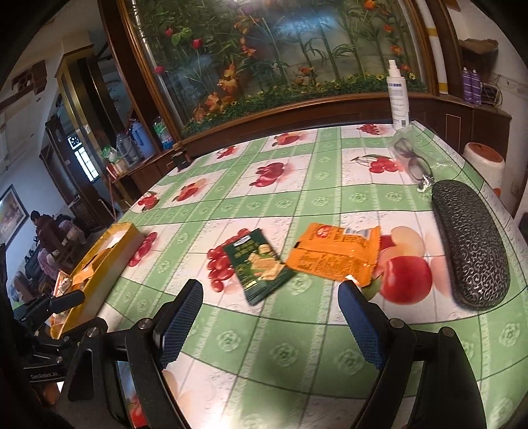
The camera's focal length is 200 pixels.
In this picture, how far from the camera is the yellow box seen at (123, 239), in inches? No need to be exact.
12 in from the camera.
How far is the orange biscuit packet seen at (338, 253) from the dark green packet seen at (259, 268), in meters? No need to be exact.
About 0.08 m apart.
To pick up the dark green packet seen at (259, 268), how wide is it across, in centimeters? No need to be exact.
Roughly 5 cm.
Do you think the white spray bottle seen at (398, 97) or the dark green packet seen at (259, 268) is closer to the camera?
I'd say the dark green packet.
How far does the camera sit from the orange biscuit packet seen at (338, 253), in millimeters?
The camera is 178 mm from the orange biscuit packet seen at (338, 253).
